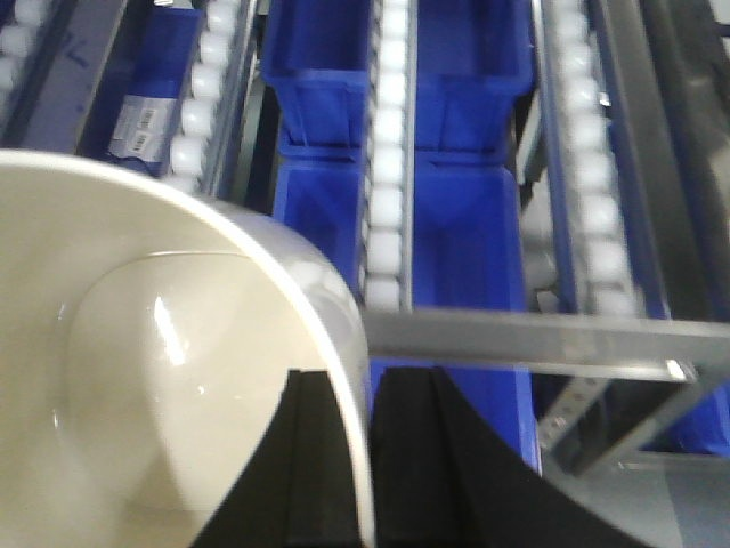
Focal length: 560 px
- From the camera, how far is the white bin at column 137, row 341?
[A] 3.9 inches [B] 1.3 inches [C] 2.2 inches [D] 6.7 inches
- D
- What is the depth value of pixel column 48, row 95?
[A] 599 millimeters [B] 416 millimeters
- B
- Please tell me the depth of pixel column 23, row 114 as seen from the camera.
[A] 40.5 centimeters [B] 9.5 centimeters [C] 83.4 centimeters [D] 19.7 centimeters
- A
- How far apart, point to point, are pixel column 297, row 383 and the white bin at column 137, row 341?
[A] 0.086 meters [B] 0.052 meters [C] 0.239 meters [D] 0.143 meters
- A
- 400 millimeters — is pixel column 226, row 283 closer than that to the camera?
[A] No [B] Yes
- B
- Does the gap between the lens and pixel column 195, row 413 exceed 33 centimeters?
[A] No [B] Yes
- A
